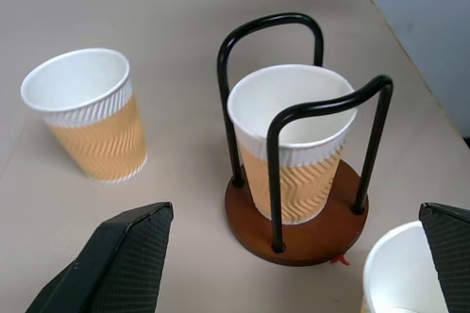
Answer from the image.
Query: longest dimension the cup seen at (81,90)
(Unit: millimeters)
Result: 100 millimeters.
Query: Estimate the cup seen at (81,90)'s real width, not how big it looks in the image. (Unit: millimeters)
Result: 66 millimeters.
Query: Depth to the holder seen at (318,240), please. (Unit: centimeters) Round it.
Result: 25 centimeters.
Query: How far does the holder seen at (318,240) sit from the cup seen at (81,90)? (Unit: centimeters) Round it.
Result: 21 centimeters.
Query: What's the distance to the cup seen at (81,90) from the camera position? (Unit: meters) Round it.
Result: 0.29 meters.
